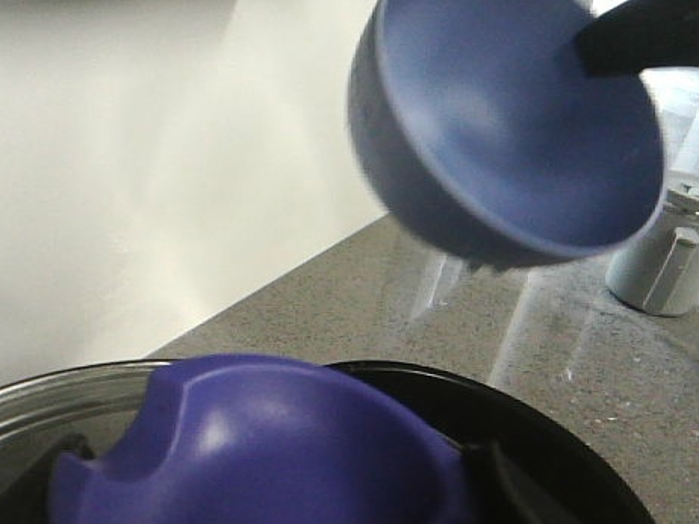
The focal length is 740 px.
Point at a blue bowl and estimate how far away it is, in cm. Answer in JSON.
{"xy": [515, 159], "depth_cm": 36.7}
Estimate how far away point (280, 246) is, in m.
0.65
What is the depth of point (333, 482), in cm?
10.4
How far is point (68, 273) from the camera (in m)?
0.44
